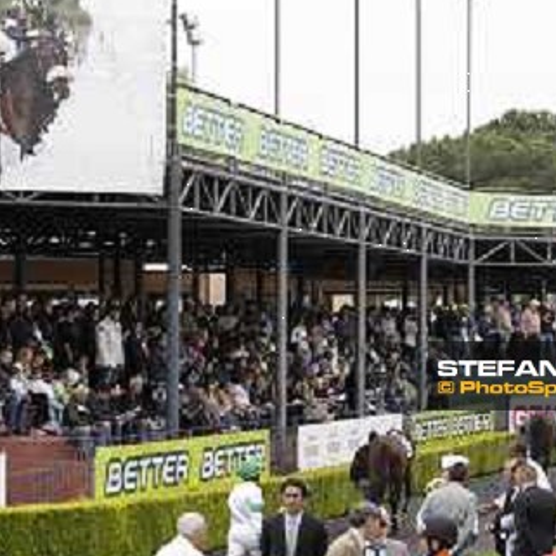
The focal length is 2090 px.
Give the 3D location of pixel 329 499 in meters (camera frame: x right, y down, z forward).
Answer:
(0.54, 2.31, 21.73)

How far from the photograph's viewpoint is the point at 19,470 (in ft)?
63.7

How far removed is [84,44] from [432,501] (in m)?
10.3

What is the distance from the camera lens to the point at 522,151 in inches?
3108

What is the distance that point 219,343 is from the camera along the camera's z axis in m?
29.0

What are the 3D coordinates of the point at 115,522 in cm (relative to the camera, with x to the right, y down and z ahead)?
(-152, 228, 1954)

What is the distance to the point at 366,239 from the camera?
3046 cm

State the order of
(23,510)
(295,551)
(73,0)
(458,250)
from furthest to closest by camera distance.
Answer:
1. (458,250)
2. (73,0)
3. (23,510)
4. (295,551)

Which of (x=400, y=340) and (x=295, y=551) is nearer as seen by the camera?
(x=295, y=551)

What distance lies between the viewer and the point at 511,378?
31901 millimetres

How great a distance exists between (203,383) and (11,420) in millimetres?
4742

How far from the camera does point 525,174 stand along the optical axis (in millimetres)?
77808

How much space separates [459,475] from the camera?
13.6 meters

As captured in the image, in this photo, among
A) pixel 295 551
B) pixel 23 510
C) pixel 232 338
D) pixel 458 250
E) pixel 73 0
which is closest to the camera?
pixel 295 551

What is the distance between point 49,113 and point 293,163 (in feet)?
15.1

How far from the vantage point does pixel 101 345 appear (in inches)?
990

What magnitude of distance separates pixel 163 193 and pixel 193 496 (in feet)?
12.4

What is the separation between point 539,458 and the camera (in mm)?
26189

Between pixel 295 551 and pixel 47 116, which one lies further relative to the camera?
pixel 47 116

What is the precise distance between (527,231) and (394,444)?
16852mm

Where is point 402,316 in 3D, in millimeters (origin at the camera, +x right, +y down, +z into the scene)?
(2180, 666, 36462)

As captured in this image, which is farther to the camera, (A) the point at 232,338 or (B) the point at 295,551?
(A) the point at 232,338

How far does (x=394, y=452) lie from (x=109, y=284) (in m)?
21.4
